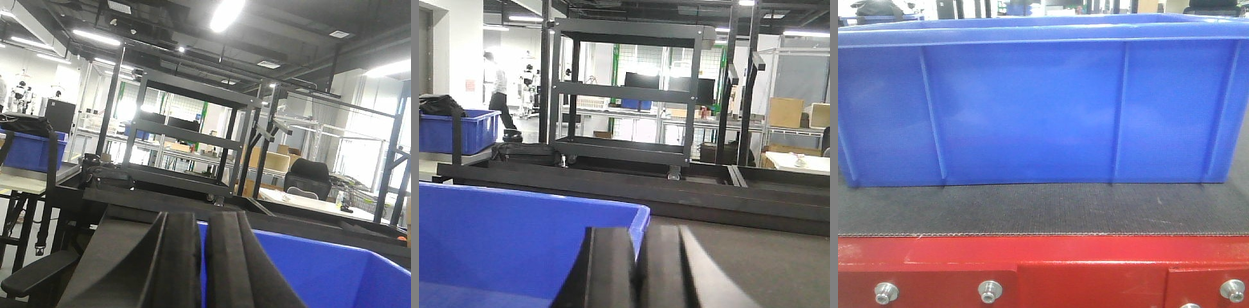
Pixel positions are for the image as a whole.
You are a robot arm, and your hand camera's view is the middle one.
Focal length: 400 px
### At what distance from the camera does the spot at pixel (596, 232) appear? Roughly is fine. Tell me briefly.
The spot at pixel (596, 232) appears at a camera distance of 10 cm.

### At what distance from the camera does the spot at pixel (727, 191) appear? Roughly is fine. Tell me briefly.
The spot at pixel (727, 191) appears at a camera distance of 129 cm.

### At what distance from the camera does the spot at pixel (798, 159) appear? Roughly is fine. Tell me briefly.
The spot at pixel (798, 159) appears at a camera distance of 242 cm.

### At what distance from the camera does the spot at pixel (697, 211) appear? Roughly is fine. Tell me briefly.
The spot at pixel (697, 211) appears at a camera distance of 110 cm.

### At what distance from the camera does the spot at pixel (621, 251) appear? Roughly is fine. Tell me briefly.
The spot at pixel (621, 251) appears at a camera distance of 10 cm.

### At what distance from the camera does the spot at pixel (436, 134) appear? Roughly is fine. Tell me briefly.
The spot at pixel (436, 134) appears at a camera distance of 176 cm.

